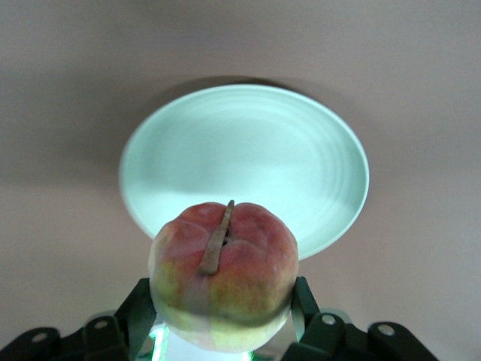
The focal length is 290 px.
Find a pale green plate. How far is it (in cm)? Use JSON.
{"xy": [264, 146], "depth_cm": 25.1}
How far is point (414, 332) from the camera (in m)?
0.49
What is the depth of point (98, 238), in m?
0.35
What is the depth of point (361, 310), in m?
0.46
